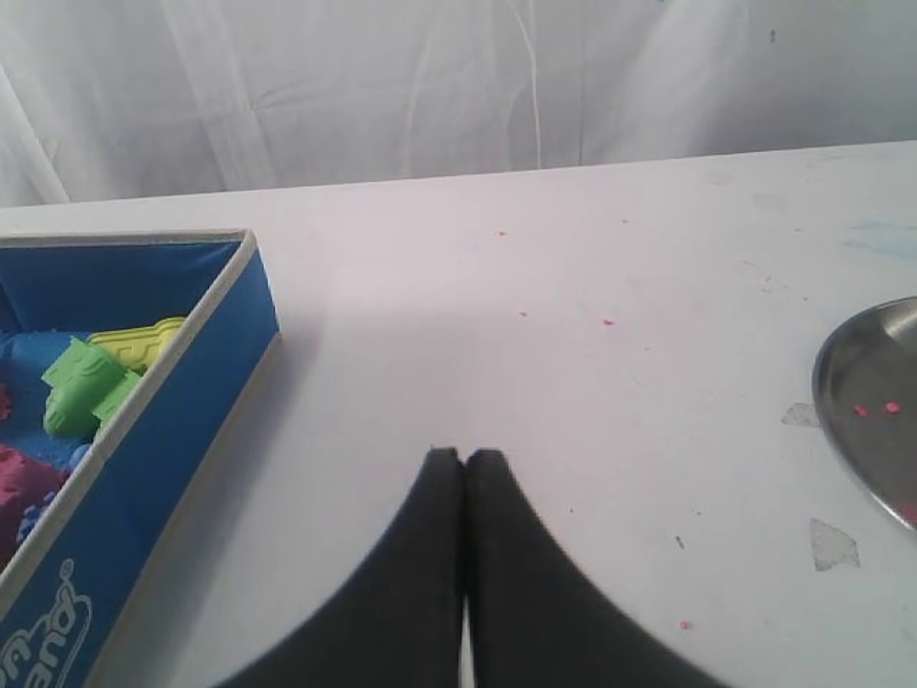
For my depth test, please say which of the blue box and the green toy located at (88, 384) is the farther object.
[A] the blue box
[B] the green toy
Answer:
B
